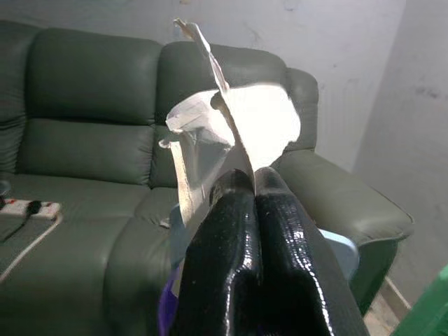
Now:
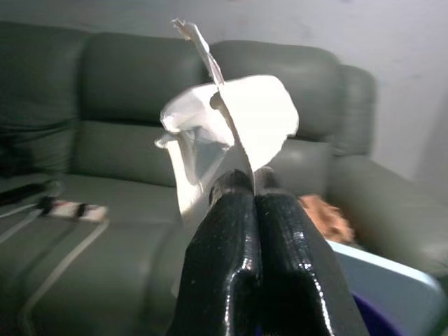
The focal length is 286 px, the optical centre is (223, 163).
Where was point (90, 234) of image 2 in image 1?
[44, 230]
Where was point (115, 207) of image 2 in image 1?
[68, 204]
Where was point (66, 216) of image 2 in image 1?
[17, 214]
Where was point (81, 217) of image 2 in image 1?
[34, 214]
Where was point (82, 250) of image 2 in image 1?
[34, 246]
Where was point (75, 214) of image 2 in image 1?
[26, 211]
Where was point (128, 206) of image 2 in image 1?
[83, 203]
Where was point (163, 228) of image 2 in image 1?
[120, 221]
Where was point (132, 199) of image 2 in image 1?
[88, 195]
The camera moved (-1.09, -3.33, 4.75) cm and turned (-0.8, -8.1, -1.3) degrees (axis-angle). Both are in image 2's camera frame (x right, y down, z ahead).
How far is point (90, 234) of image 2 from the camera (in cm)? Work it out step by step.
Same point in image 1: (44, 230)
Lens distortion: small
Corrected for the turn = (44, 230) rotated by (0.8, 8.1, 1.3) degrees = (95, 218)
Shift in y = 218 - 234 = -16 px
Pixels from centre = 218 - 163 = 55 px
Depth = (focal length × move down - pixels from centre × move ahead) / shift = (286 × (-3.33) - 55 × 4.75) / (-16) = (-952.38 - 261.25) / (-16) = -1213.63 / (-16) = 75.9 cm
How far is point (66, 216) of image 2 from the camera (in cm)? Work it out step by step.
Same point in image 1: (17, 214)
Lens distortion: small
Corrected for the turn = (17, 214) rotated by (0.8, 8.1, 1.3) degrees = (72, 202)
Shift in y = 202 - 216 = -14 px
Pixels from centre = 202 - 163 = 39 px
Depth = (focal length × move down - pixels from centre × move ahead) / shift = (286 × (-3.33) - 39 × 4.75) / (-14) = (-952.38 - 185.25) / (-14) = -1137.63 / (-14) = 81.3 cm
